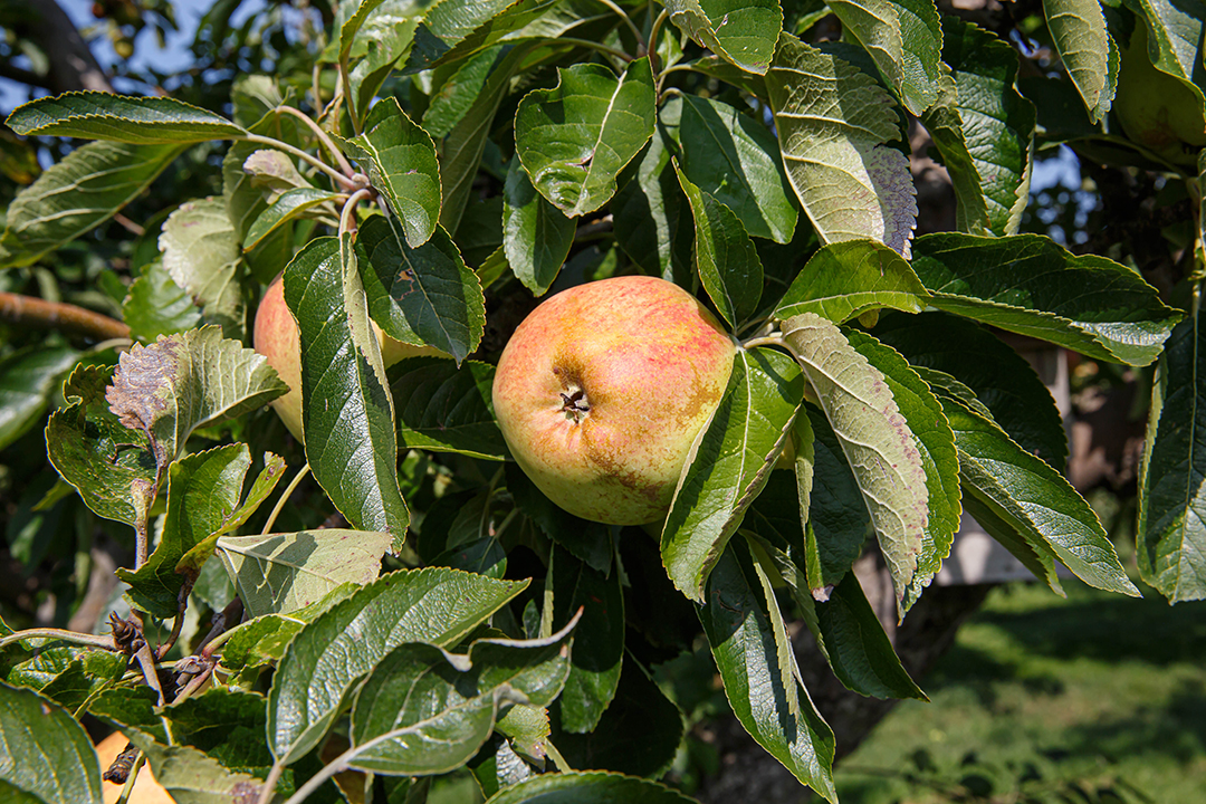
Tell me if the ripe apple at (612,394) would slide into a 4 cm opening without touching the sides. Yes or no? no
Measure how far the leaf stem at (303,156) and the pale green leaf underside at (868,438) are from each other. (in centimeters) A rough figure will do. The segment joining the leaf stem at (303,156) and the pale green leaf underside at (868,438) has a length of 23 cm.
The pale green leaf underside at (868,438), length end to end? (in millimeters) Taking its longest dimension, the pale green leaf underside at (868,438) measures about 78 mm.
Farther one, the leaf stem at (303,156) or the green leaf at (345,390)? Between the leaf stem at (303,156) and the green leaf at (345,390), the more distant from the lens is the leaf stem.
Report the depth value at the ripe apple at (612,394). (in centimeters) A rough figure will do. Relative to the camera, the ripe apple at (612,394) sits at a depth of 31 cm.
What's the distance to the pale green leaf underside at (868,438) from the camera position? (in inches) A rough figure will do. The camera sees the pale green leaf underside at (868,438) at a depth of 11 in.
